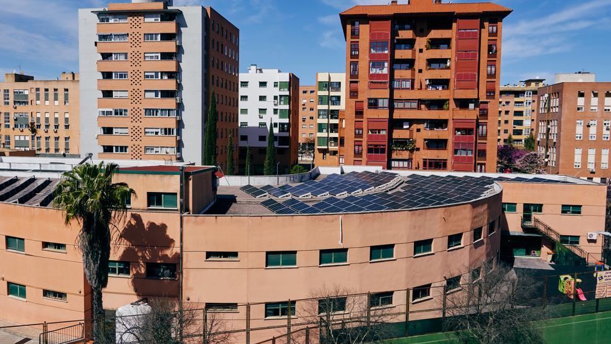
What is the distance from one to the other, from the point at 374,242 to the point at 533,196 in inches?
1021

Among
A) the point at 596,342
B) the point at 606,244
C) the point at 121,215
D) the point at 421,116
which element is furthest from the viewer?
the point at 421,116

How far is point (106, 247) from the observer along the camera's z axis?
2476cm

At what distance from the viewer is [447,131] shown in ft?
209

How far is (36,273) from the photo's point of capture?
92.0 ft

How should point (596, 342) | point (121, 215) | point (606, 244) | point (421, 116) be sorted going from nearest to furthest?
point (121, 215), point (596, 342), point (606, 244), point (421, 116)

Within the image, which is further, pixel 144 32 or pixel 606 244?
pixel 144 32

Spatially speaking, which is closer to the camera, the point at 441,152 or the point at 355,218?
the point at 355,218

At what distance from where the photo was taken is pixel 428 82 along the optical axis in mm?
64642

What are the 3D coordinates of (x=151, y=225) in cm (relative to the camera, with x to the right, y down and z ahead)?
(-953, 331, 2681)

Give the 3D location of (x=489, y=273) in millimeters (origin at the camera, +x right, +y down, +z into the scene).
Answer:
(12515, 6856, 30782)

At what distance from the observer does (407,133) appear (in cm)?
6484

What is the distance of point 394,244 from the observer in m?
29.1

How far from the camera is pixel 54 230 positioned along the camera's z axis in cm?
2729

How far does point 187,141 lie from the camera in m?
67.5

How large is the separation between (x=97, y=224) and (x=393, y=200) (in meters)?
20.5

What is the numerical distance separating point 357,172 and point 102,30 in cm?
4416

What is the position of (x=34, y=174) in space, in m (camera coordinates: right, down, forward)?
(-25.71, 0.21, 40.41)

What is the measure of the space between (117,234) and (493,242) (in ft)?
95.3

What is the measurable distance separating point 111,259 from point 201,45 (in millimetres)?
45384

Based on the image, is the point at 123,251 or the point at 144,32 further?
the point at 144,32

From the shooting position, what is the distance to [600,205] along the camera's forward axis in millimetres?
45749

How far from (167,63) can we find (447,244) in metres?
49.5
